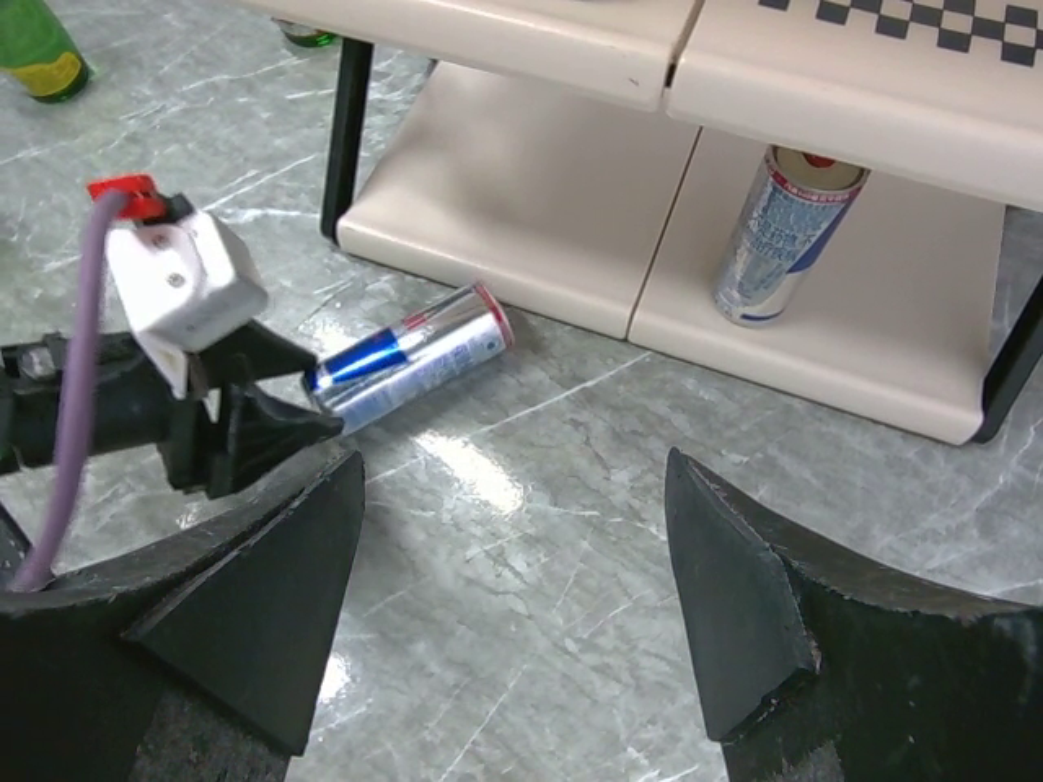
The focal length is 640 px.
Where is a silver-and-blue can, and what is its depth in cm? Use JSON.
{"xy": [802, 194], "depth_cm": 32.1}
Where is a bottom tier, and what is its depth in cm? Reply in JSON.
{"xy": [566, 199], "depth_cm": 48.3}
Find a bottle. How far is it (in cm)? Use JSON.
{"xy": [41, 56], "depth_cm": 54.3}
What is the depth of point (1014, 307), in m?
0.45
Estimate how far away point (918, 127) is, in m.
0.24
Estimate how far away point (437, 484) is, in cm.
42.3
